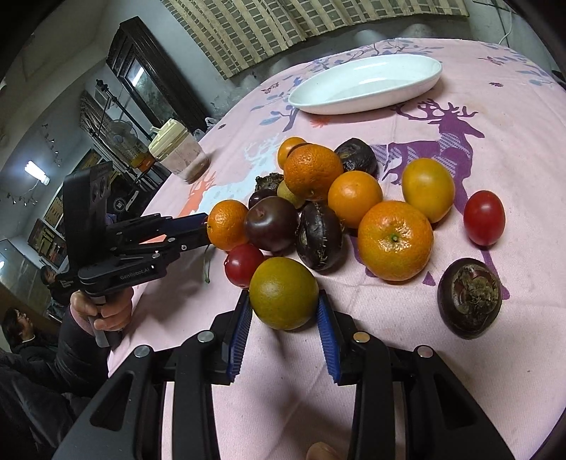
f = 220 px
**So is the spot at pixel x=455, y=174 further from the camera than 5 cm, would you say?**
Yep.

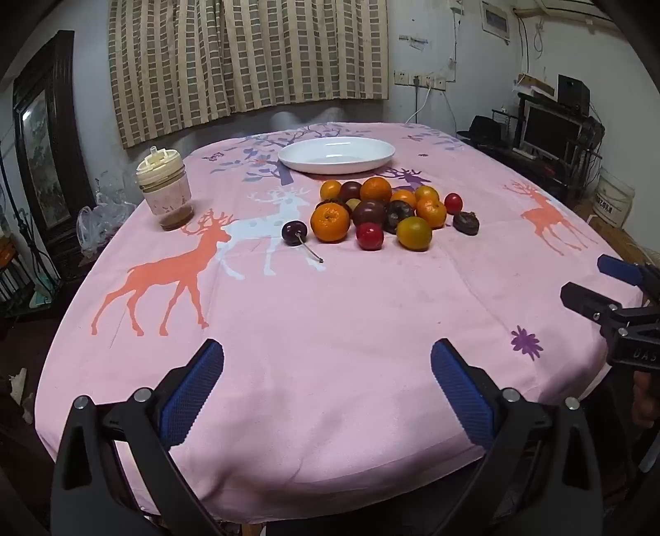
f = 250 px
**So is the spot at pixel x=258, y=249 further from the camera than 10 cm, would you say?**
Yep.

